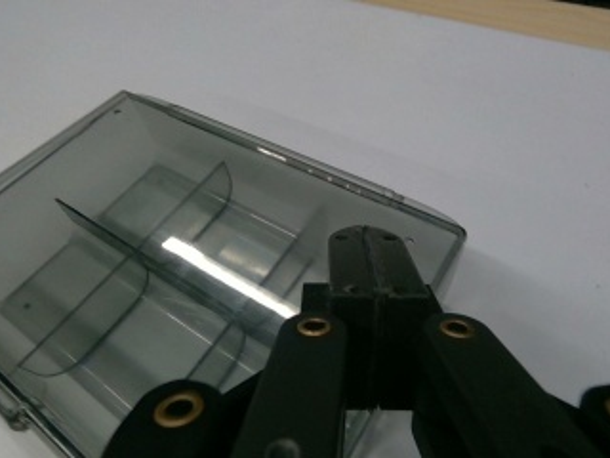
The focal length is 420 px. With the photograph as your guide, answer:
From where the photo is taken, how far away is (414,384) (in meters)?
0.075

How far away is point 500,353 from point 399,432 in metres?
0.100

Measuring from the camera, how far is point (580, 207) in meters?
0.190

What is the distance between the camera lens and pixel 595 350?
0.153 meters

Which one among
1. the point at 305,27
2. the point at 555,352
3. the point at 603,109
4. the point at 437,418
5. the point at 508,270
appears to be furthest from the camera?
the point at 305,27

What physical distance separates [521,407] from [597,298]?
0.145 meters

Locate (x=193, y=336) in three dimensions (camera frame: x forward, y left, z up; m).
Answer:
(0.184, 0.049, -0.047)

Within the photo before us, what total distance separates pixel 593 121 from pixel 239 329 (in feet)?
0.707

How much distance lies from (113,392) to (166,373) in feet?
0.075

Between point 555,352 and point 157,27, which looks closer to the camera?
point 555,352

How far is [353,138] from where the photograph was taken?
23.9 centimetres

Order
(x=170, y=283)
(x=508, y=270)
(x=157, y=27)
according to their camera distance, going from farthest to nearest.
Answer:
(x=157, y=27)
(x=170, y=283)
(x=508, y=270)

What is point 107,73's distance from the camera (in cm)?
31.6

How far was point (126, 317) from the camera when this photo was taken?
195 mm

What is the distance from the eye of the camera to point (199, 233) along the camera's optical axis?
217 mm

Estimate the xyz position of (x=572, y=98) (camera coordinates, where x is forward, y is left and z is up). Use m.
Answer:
(0.231, -0.154, 0.075)

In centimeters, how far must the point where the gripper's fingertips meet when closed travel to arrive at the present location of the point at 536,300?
10.3

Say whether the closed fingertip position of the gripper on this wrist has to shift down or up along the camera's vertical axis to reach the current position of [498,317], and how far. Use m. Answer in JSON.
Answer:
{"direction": "down", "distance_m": 0.030}

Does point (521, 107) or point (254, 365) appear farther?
point (521, 107)

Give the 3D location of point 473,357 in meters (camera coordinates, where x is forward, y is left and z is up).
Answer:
(0.062, -0.026, -0.020)

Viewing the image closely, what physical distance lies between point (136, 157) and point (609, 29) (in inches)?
13.42

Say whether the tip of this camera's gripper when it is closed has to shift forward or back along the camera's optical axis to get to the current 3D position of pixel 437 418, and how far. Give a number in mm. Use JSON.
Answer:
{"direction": "back", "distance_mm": 46}

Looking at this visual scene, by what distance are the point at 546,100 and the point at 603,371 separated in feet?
0.511

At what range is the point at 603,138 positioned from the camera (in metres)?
0.211

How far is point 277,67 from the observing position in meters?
0.290

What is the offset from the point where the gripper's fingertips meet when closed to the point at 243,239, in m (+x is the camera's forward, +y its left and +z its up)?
(0.098, 0.044, 0.001)

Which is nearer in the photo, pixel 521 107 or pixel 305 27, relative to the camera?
pixel 521 107
